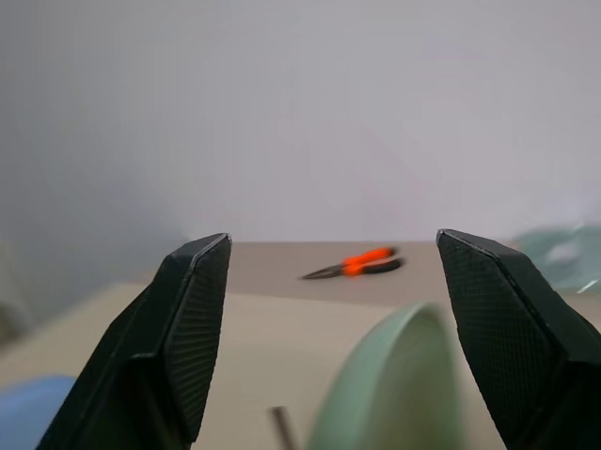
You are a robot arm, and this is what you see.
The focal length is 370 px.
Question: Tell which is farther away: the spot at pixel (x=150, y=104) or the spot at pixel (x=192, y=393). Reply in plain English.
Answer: Comparing the spot at pixel (x=150, y=104) with the spot at pixel (x=192, y=393), the object at greater depth is the spot at pixel (x=150, y=104).

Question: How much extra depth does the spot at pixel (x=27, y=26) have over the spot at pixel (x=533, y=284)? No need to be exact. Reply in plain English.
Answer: The additional distance from the camera to the spot at pixel (x=27, y=26), beyond the spot at pixel (x=533, y=284), is 29 inches.

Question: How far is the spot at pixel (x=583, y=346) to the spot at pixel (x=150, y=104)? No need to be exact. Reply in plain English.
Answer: The actual distance between the spot at pixel (x=583, y=346) and the spot at pixel (x=150, y=104) is close to 33 inches.

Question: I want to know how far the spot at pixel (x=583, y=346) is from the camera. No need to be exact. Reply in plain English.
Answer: Along the camera's viewing axis, the spot at pixel (x=583, y=346) is 2 inches out.

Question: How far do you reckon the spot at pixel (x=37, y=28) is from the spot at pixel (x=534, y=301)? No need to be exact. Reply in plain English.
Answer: The estimated distance from the spot at pixel (x=534, y=301) to the spot at pixel (x=37, y=28) is 41 inches.

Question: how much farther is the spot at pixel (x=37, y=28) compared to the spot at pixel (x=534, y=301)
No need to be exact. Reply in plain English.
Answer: The distance from the camera to the spot at pixel (x=37, y=28) exceeds that to the spot at pixel (x=534, y=301) by 29 inches.

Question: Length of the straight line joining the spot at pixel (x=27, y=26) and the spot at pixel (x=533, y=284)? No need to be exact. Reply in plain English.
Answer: The distance separating the spot at pixel (x=27, y=26) and the spot at pixel (x=533, y=284) is roughly 42 inches.

